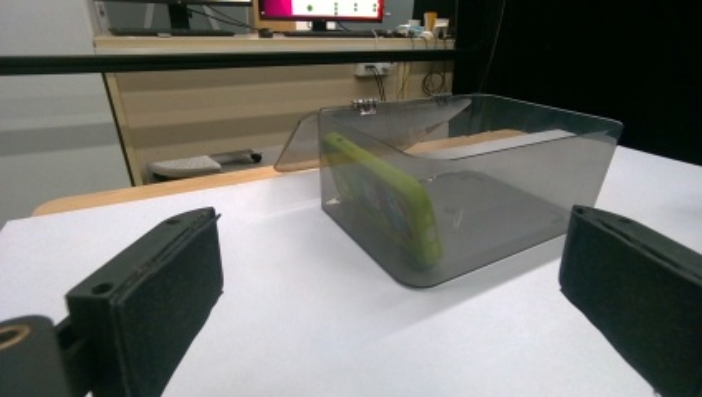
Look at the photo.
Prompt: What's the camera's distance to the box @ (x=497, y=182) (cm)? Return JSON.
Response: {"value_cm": 24.2}

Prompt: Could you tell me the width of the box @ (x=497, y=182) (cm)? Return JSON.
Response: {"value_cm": 25.5}

